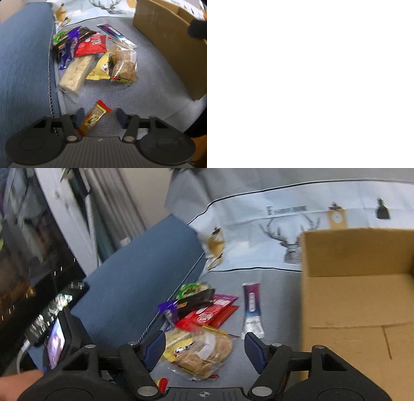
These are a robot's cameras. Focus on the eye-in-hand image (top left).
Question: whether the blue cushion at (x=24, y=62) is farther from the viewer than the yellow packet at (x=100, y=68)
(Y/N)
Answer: N

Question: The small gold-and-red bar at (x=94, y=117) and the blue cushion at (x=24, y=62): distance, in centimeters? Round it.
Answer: about 13 centimeters

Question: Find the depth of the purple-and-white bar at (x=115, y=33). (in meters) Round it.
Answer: about 0.27 meters

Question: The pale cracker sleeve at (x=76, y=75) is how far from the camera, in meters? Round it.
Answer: about 0.18 meters

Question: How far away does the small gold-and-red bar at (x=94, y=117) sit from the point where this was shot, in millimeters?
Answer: about 151 millimeters

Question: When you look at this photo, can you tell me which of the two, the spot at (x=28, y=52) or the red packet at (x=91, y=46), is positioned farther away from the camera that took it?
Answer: the red packet at (x=91, y=46)

